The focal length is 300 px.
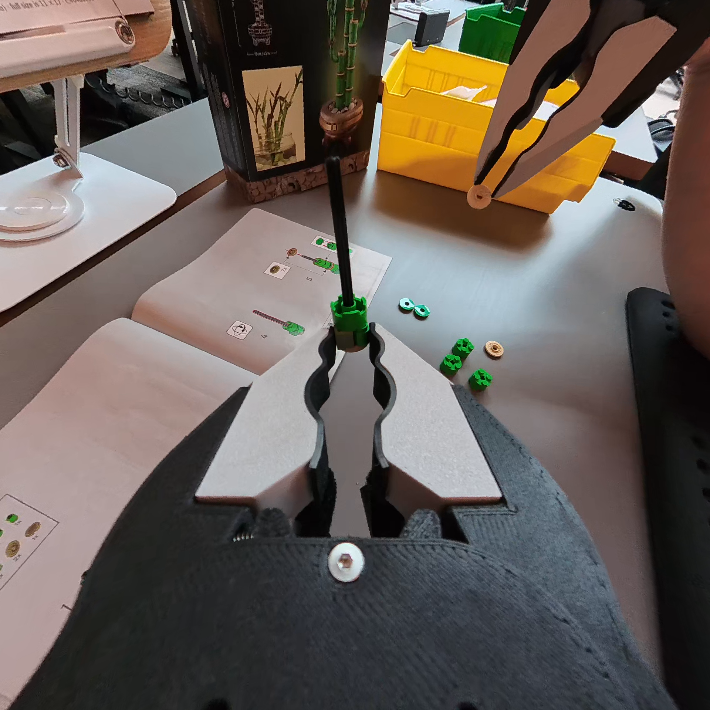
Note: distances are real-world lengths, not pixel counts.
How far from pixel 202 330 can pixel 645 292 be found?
465 millimetres

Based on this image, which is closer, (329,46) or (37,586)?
(37,586)

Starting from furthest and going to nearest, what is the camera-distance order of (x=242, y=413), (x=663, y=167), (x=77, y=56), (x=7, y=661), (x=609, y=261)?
(x=663, y=167), (x=609, y=261), (x=77, y=56), (x=7, y=661), (x=242, y=413)

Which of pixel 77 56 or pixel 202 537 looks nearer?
pixel 202 537

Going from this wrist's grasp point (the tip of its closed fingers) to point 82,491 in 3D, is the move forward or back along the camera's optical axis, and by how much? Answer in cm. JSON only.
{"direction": "forward", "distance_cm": 2.7}

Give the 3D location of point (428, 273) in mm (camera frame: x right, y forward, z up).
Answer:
(81, 332, 91)

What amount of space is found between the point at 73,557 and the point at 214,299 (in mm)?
193

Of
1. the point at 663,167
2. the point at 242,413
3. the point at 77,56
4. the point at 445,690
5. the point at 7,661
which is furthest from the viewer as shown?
the point at 663,167

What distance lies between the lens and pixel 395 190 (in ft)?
1.367

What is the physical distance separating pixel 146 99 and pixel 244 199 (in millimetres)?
1935

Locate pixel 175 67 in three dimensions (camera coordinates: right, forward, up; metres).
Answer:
(-1.335, 2.214, 2.137)

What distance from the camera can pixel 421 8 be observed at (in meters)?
1.002

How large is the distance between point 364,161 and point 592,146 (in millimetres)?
279

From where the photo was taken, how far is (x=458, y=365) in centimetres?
25.6

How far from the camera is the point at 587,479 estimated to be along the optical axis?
0.744ft

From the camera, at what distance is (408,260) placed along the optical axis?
339 mm

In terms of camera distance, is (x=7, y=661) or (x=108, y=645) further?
(x=7, y=661)

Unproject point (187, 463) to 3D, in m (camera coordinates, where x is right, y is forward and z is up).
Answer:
(-0.040, 0.071, -0.026)

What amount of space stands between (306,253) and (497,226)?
26.4 centimetres

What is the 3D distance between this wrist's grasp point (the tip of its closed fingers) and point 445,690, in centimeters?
12.9

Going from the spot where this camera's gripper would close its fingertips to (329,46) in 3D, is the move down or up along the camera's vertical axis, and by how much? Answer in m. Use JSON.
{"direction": "up", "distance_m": 0.291}

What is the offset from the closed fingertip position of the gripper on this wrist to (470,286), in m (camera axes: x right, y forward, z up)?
(0.129, 0.177, 0.062)

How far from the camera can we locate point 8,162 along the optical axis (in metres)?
1.273

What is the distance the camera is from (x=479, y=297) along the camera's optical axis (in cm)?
32.2

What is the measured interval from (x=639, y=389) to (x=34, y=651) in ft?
1.477

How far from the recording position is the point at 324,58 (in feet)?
0.981

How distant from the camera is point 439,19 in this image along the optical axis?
76.3 centimetres
